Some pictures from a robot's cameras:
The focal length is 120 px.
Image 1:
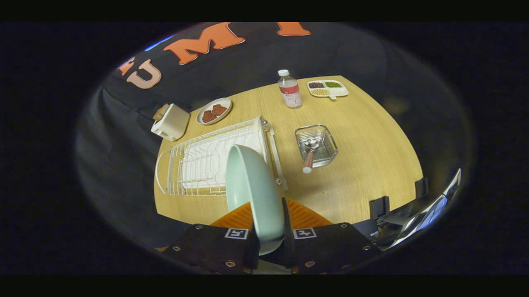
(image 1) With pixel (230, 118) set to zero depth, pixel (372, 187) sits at -0.222 metres.
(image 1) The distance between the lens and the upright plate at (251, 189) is 0.098 metres.
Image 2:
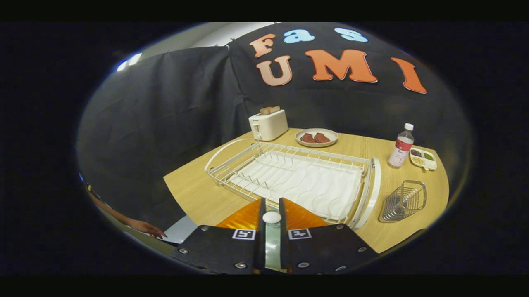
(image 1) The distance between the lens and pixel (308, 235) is 0.072 metres.
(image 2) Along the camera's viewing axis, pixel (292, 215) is 0.105 metres out.
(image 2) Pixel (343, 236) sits 0.064 metres from the camera.
